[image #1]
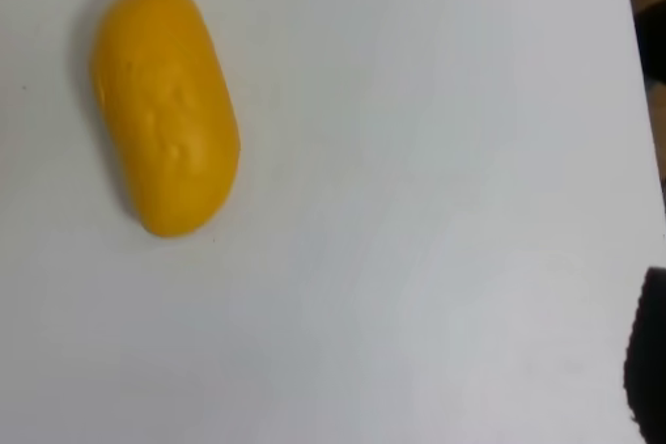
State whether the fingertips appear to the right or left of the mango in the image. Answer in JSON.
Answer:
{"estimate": "right"}
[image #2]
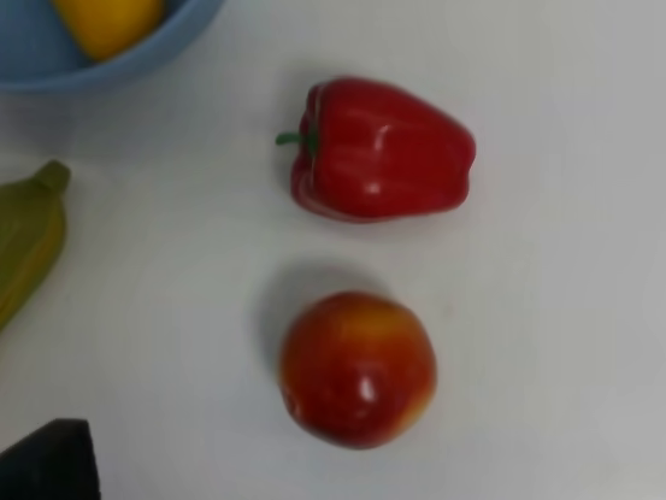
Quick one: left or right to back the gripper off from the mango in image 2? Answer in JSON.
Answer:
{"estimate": "right"}
